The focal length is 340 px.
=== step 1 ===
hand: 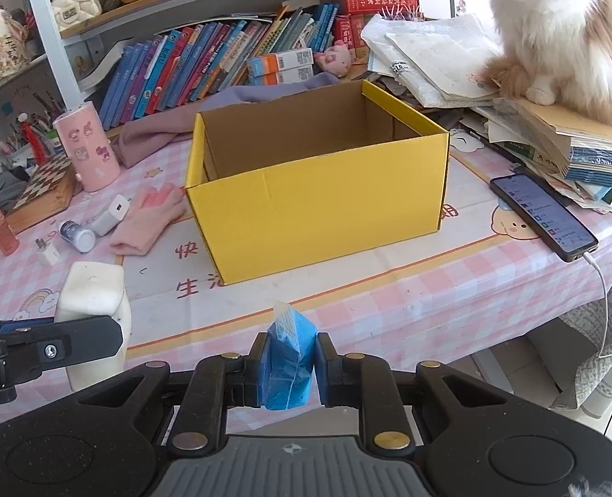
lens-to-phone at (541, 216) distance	34.7cm.
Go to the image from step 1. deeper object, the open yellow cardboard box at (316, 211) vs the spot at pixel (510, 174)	The spot at pixel (510, 174).
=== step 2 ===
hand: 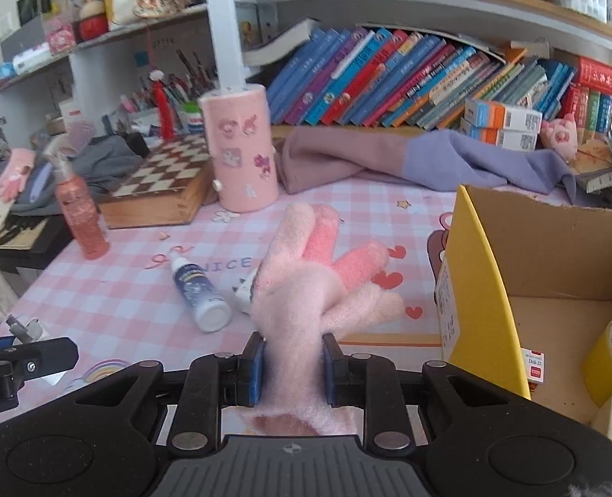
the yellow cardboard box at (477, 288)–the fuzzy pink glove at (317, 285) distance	11.2cm.
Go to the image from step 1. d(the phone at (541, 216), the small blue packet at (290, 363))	38.0cm.
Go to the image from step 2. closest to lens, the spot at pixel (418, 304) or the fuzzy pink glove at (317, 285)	The fuzzy pink glove at (317, 285).
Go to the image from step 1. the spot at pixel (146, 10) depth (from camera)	59.3cm.
